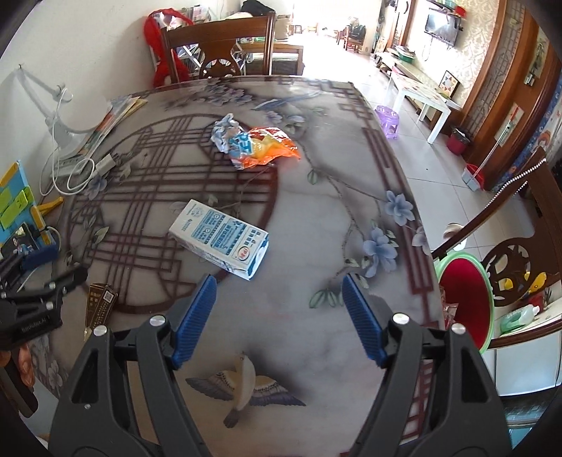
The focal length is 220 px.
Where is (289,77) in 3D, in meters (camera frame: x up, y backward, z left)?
(0.430, -0.548, -0.030)

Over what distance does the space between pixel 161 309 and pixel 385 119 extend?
1852 mm

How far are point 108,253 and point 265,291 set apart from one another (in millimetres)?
243

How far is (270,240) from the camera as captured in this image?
0.27 metres

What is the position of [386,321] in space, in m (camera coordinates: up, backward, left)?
(-0.041, -0.074, -0.044)

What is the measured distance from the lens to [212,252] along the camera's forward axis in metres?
0.22

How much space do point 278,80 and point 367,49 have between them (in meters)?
4.53

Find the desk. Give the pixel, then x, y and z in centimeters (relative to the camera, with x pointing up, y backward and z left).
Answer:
(351, 218), at (0.3, -29.1, -10.1)

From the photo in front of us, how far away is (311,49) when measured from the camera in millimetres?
3121

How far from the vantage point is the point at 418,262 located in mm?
256

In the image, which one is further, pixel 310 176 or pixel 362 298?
pixel 310 176

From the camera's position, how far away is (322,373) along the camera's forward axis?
188 millimetres

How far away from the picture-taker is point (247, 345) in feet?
0.67

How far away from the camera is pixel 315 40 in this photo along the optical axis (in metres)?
3.51

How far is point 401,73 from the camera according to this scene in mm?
2112

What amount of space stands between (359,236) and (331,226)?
4.0cm

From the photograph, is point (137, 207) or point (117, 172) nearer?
point (137, 207)

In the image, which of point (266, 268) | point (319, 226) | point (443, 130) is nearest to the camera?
point (266, 268)
